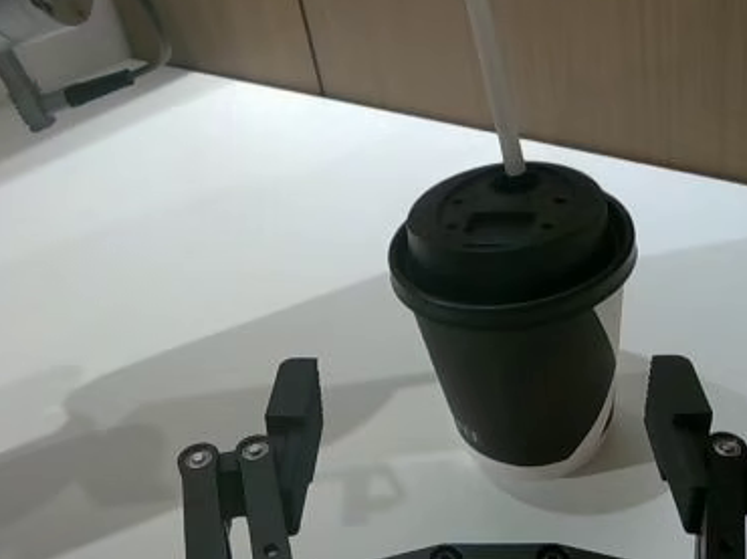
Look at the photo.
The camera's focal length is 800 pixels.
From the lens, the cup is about 25.6 cm away.
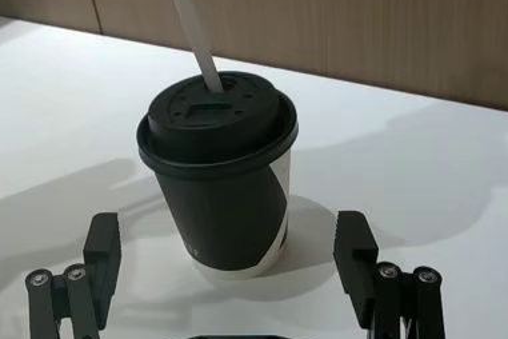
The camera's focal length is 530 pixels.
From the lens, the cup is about 26.0 cm away.
